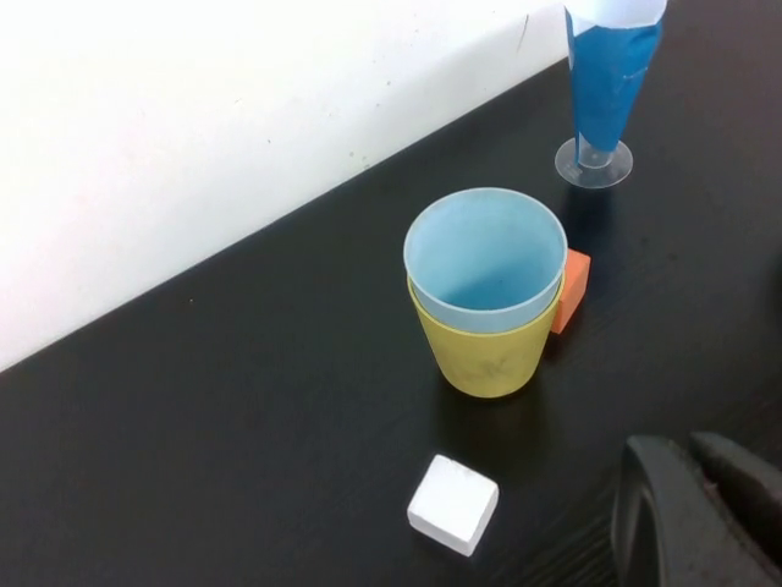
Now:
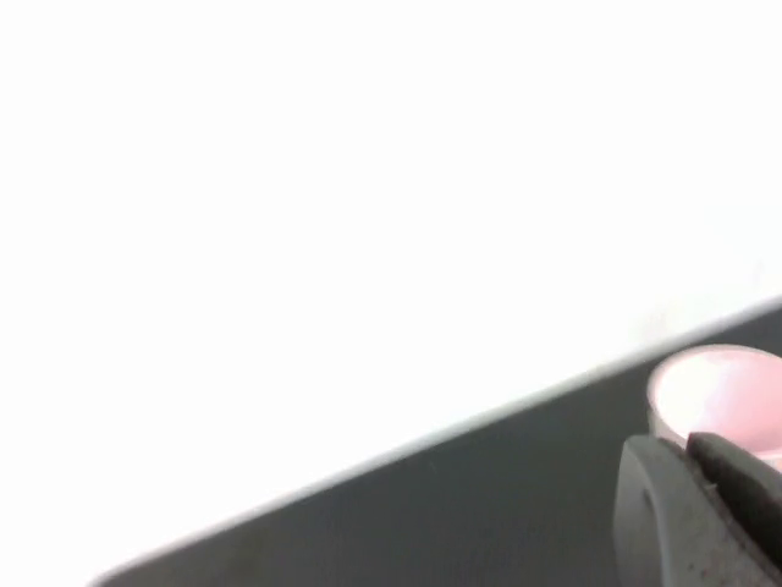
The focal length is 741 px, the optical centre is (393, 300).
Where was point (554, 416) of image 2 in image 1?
[327, 227]
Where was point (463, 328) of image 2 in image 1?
[208, 140]
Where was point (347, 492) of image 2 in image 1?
[100, 344]
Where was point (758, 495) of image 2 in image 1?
on the gripper
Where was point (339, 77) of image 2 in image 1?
out of view
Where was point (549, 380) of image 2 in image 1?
[318, 189]
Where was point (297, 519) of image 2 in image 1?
[42, 384]
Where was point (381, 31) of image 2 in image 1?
out of view
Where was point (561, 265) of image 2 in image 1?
[316, 53]
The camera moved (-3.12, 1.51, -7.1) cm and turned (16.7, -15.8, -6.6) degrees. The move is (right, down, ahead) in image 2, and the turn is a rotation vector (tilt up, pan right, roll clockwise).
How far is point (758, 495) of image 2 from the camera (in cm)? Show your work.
Same point in image 1: it moves with the camera, so can't triangulate
Depth by eye ~ 9.4 cm
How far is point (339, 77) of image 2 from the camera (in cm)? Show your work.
Same point in image 1: out of view, so can't triangulate
Depth by eye ~ 43.3 cm
